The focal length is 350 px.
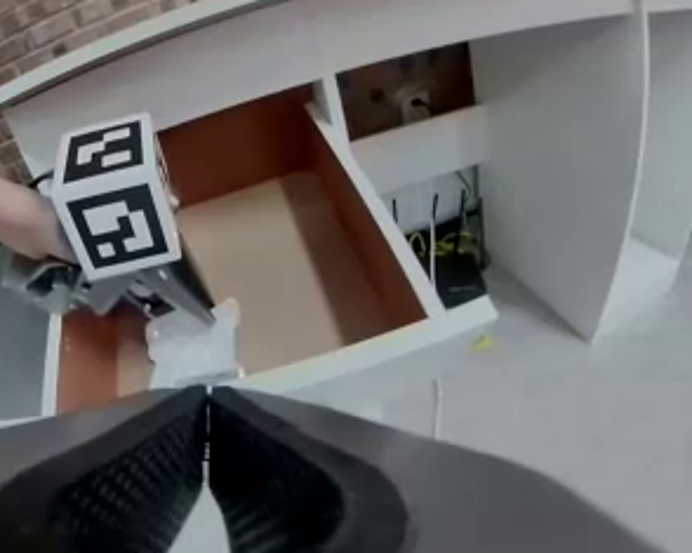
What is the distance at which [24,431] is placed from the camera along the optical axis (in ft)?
0.192

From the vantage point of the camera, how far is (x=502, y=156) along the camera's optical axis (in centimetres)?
88.2

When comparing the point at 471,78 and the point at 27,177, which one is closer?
the point at 27,177

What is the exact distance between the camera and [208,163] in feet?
1.283

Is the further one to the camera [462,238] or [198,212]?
[462,238]

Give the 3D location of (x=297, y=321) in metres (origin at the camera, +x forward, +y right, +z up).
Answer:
(0.362, -0.047, -0.045)

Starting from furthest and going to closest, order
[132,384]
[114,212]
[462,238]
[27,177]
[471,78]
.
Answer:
[462,238], [471,78], [27,177], [132,384], [114,212]

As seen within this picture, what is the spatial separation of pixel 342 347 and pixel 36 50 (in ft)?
2.961

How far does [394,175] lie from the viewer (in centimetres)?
87.1

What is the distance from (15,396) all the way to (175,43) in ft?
2.460

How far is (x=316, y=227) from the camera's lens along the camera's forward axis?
0.414 metres

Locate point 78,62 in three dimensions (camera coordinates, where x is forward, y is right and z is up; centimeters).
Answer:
(17.8, -18.6, 15.7)

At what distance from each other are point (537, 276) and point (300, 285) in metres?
0.767

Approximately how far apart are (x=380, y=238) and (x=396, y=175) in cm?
61.3

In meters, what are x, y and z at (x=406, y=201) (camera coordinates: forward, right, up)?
(1.005, 0.169, 0.202)

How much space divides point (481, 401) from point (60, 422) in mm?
862

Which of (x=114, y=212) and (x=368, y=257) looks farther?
(x=368, y=257)

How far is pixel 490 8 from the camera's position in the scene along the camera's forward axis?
0.338 meters

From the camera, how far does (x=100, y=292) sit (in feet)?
0.701

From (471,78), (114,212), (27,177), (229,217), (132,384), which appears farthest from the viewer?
(471,78)

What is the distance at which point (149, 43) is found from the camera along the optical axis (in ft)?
0.702

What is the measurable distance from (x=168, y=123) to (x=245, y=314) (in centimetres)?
21.0

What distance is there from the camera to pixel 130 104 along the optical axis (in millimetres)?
253
